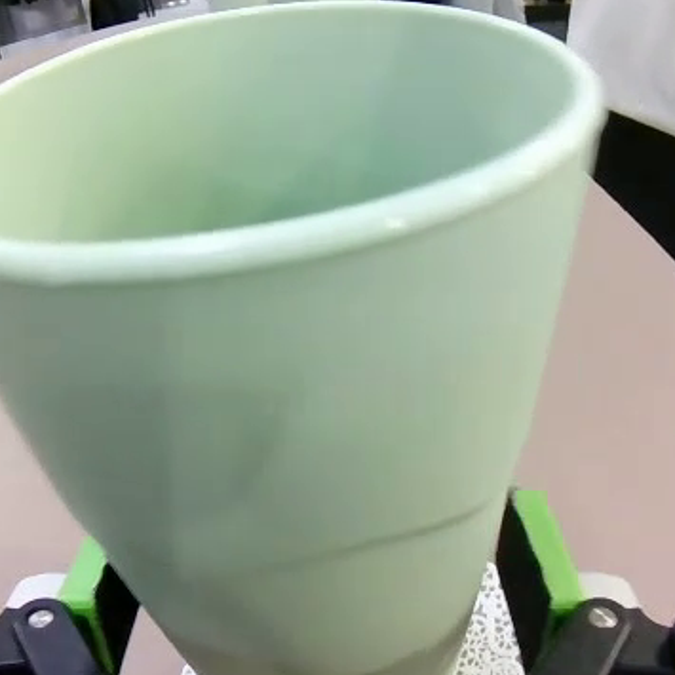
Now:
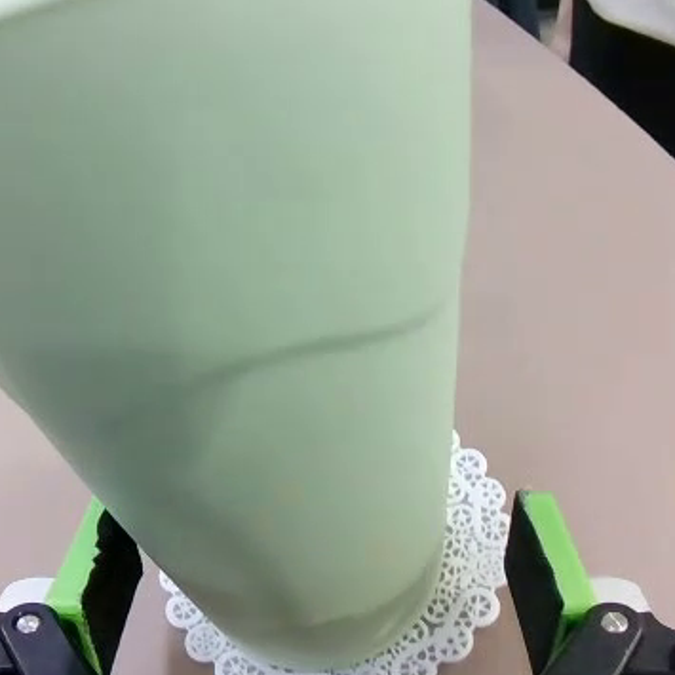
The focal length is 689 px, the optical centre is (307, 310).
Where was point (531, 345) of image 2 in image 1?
[541, 453]
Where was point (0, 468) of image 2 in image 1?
[19, 554]
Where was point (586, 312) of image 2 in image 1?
[593, 420]
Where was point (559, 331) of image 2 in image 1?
[568, 439]
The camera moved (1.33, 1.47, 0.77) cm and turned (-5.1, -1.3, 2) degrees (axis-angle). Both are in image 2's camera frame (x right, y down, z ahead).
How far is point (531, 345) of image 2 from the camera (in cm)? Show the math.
Same point in image 1: (541, 453)
Lens distortion: too large to triangulate
Depth ≈ 21.8 cm
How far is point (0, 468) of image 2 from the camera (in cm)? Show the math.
Same point in image 1: (19, 554)
Lens distortion: too large to triangulate
Depth ≈ 22.2 cm
